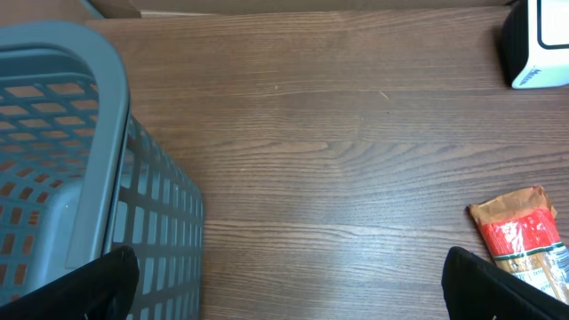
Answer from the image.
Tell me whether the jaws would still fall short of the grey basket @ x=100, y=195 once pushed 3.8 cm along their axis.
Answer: Yes.
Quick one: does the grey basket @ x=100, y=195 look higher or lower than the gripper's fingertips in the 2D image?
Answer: Higher.
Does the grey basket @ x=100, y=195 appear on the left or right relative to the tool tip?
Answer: Left.
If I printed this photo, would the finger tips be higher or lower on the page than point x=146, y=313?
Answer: Higher.
